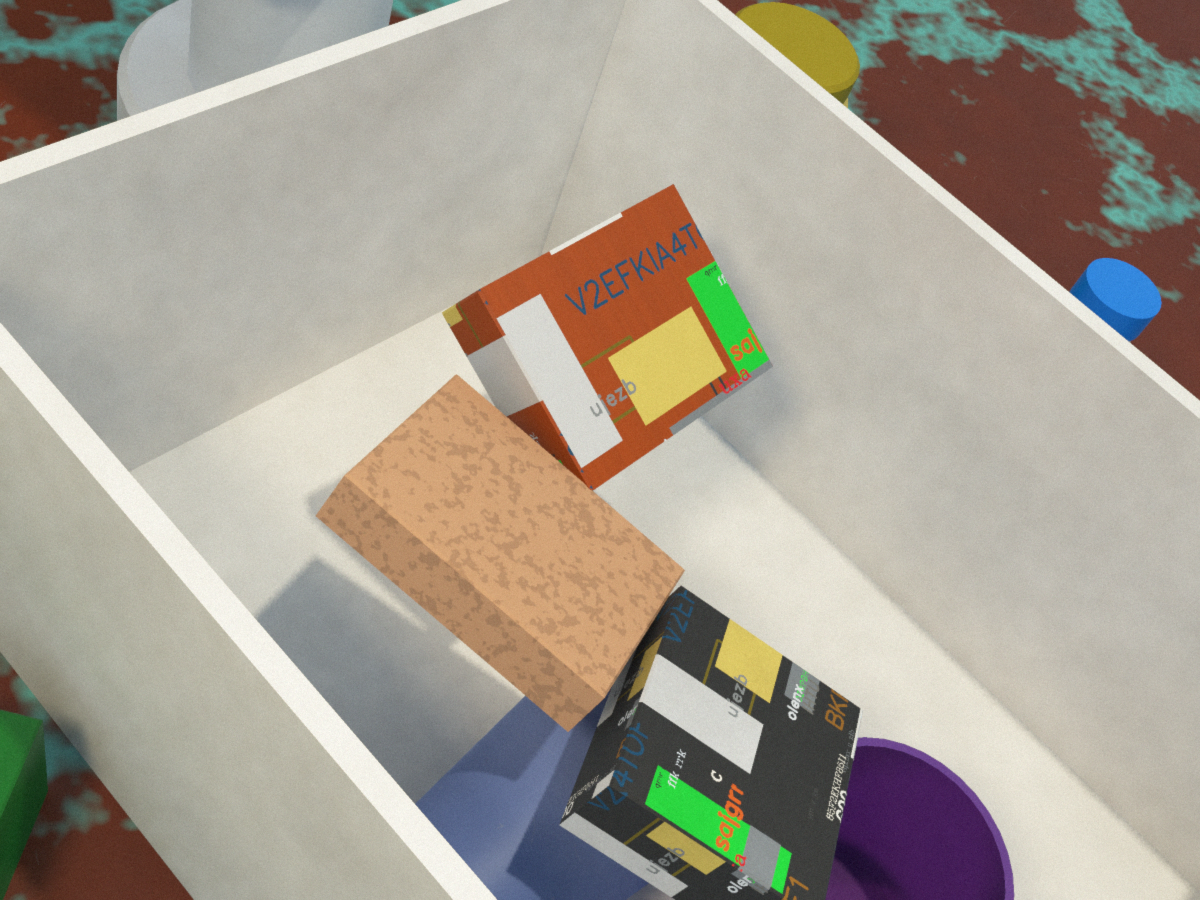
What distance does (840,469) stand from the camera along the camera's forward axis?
1.931ft

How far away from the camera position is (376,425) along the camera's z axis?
584mm

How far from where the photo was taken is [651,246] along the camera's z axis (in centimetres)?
47.4

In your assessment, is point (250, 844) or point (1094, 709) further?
point (1094, 709)

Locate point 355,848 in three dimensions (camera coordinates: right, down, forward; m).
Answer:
(-0.056, 0.092, 0.331)

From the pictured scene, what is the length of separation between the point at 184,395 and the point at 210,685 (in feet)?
0.667

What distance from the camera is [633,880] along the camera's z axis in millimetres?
441

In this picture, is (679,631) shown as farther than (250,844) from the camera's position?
Yes

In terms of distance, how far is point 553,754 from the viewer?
0.436 metres

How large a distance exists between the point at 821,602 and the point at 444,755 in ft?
0.573

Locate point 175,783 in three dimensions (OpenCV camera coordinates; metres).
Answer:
(-0.122, 0.096, 0.411)

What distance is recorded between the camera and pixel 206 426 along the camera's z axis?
55.7 centimetres

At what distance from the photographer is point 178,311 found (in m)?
0.489

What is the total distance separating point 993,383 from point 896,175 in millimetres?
82

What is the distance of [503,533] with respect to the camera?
410mm

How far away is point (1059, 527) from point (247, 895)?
30.7cm

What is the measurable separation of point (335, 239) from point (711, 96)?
152 mm

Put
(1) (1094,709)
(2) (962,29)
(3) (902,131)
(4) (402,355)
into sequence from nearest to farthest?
(1) (1094,709) → (4) (402,355) → (3) (902,131) → (2) (962,29)

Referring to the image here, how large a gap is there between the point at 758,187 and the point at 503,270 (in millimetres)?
143

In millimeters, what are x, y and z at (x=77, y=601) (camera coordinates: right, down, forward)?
(-145, 42, 397)

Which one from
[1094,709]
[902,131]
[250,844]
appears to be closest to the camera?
[250,844]

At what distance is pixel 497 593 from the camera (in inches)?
15.52

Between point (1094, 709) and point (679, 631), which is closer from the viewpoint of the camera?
point (679, 631)
